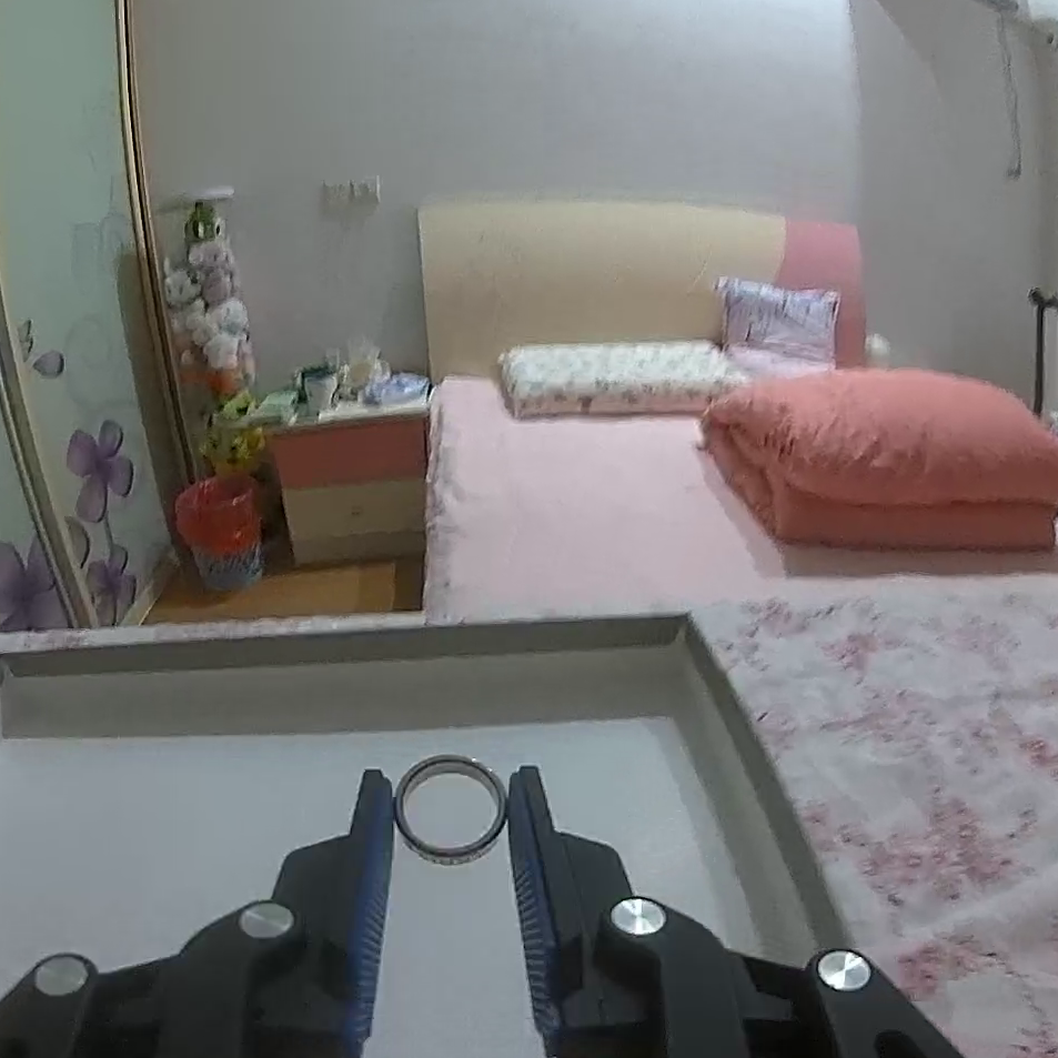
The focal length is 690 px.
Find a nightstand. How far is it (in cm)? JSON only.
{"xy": [352, 469], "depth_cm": 192.3}
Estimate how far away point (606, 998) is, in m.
0.072
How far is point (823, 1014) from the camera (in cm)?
6.1
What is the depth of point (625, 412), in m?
1.663
